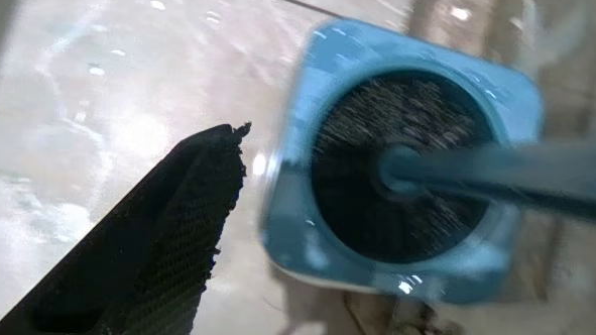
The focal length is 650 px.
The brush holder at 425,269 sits 250 mm from the camera.
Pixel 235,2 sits 416 mm from the camera.
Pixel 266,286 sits 420 mm from the camera.
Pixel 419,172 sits 245 mm from the camera.
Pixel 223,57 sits 415 mm from the camera.
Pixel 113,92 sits 411 mm from the camera.
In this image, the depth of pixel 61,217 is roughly 408 mm.
